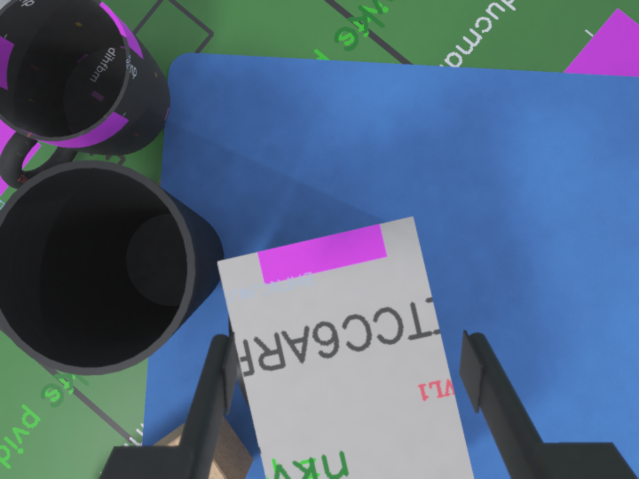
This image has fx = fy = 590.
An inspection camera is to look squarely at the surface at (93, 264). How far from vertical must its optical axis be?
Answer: 83°
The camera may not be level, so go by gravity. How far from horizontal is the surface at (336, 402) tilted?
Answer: 0°
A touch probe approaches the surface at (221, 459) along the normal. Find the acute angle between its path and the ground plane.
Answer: 0°
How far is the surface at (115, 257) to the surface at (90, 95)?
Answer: 3.7 inches
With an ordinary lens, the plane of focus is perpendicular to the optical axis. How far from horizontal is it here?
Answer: 3°
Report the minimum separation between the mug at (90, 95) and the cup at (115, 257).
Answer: 0.9 inches
